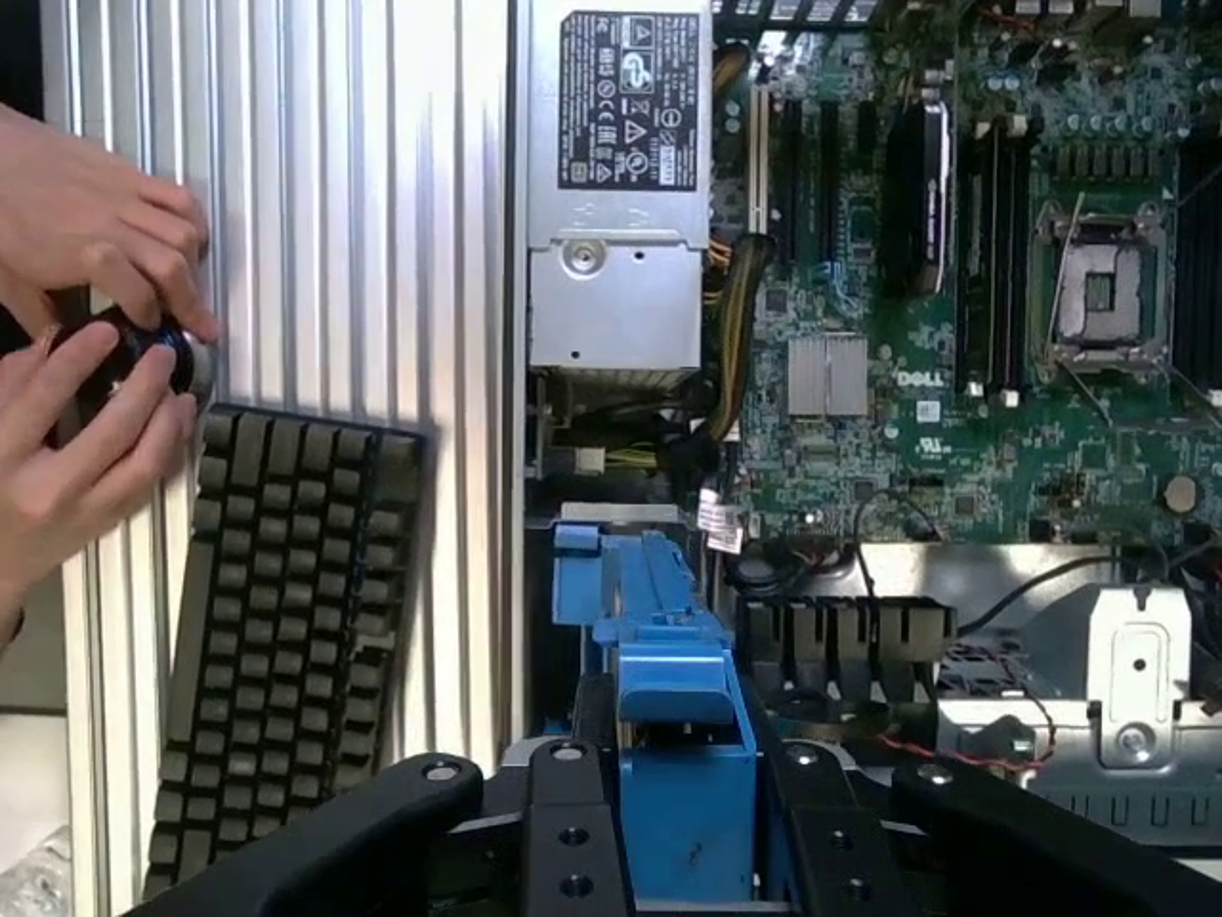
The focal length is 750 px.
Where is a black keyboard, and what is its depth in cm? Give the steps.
Location: (294, 587)
Opposite edges: (177, 650), (389, 678)
Size in the image = √((389 - 177)² + (678 - 650)²) = 214 px
Actual size ≈ 12.0 cm
Distance = focal length · actual size / size in the image = 750 · 12.0 / 214 = 42.1 cm
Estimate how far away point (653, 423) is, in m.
0.37
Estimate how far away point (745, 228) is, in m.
0.41
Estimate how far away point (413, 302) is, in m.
0.45
